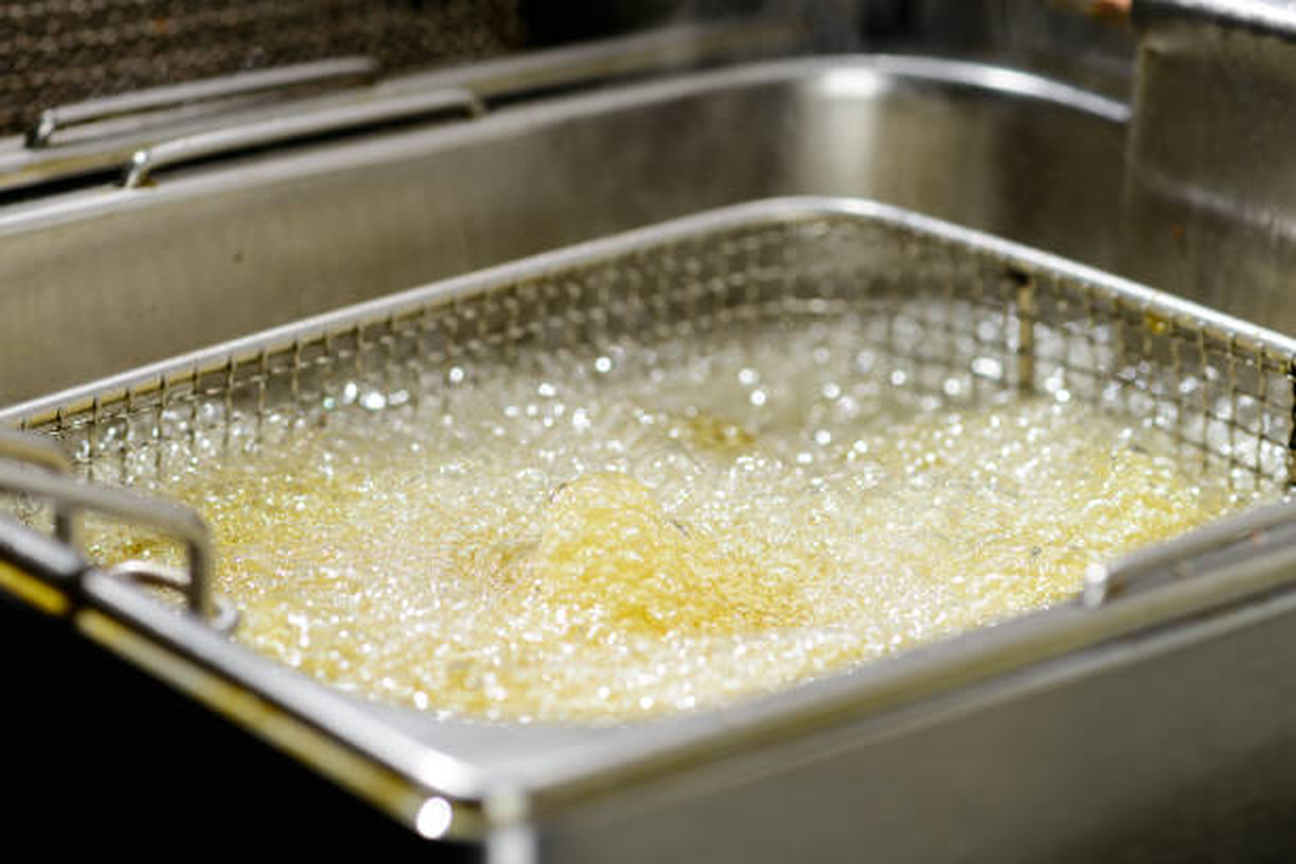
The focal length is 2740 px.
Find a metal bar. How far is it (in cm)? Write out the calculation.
Pixel: (295, 130)
Edge pixels: (130, 164), (473, 96)
Size in pixels = √((473 - 130)² + (164 - 96)²) = 350 px
Real size ≈ 10.0 cm
Depth = focal length × real size / size in pixels = 2740 × 10.0 / 350 = 78.3 cm
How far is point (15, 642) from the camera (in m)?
0.579
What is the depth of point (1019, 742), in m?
0.556
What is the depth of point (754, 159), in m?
0.881
